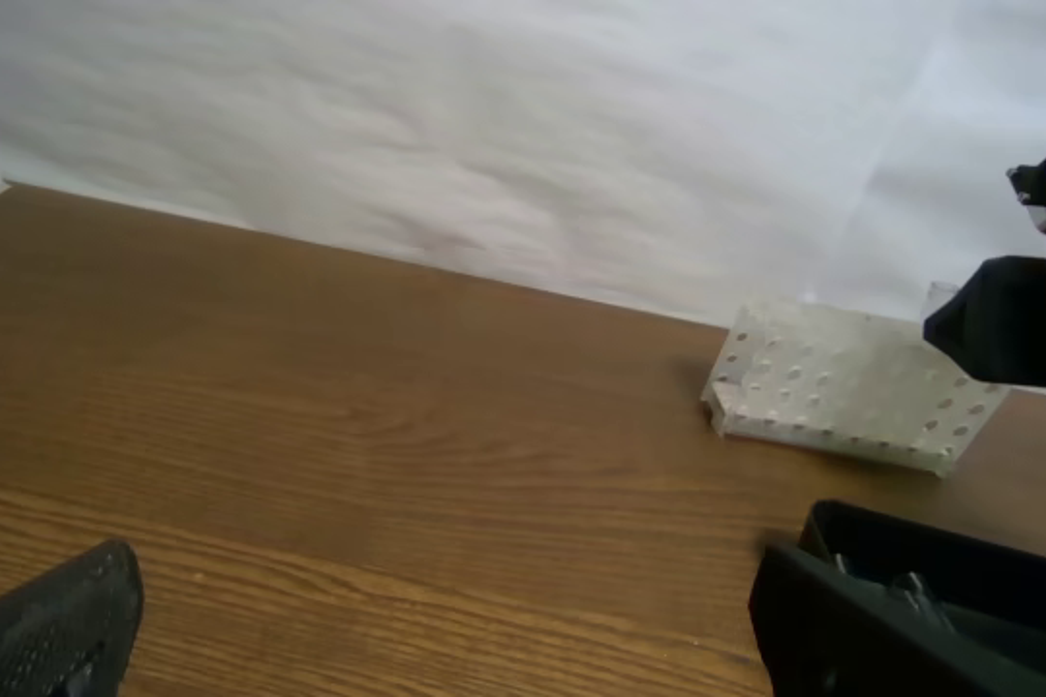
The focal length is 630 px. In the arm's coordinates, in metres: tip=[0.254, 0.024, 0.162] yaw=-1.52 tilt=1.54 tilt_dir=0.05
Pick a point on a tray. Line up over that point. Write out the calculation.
Tray: at (950, 572)
Spot straight below the gripper: below the picture
Offset right in the picture ≈ 0.291 m
Offset up in the picture ≈ 0.187 m
Picture right, in the arm's axes = (cos(yaw), sin(yaw)) = (cos(-1.52), sin(-1.52)) = (0.051, -0.999)
Picture up, in the arm's axes = (-sin(yaw), cos(yaw)) = (0.999, 0.051)
Move = offset right · picture right + offset up · picture up = 0.291 · (0.051, -0.999) + 0.187 · (0.999, 0.051) = (0.202, -0.281) m
New position = tip + move = (0.254, 0.024) + (0.202, -0.281) = (0.456, -0.257) m
Distance to move = √(0.202² + (-0.281)²) = 0.346 m
Lined up already (within 0.02 m)? 0.346 ≥ 0.02, so no
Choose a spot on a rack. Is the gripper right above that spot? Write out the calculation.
Rack: at (853, 382)
Spot straight below the gripper: below the picture
Offset right in the picture ≈ 0.291 m
Offset up in the picture ≈ 0.325 m
Picture right, in the arm's axes = (cos(yaw), sin(yaw)) = (cos(-1.52), sin(-1.52)) = (0.051, -0.999)
Picture up, in the arm's axes = (-sin(yaw), cos(yaw)) = (0.999, 0.051)
Move = offset right · picture right + offset up · picture up = 0.291 · (0.051, -0.999) + 0.325 · (0.999, 0.051) = (0.340, -0.274) m
New position = tip + move = (0.254, 0.024) + (0.340, -0.274) = (0.594, -0.250) m
Distance to move = √(0.340² + (-0.274)²) = 0.437 m
Lined up (within 0.02 m)? 0.437 ≥ 0.02, so no
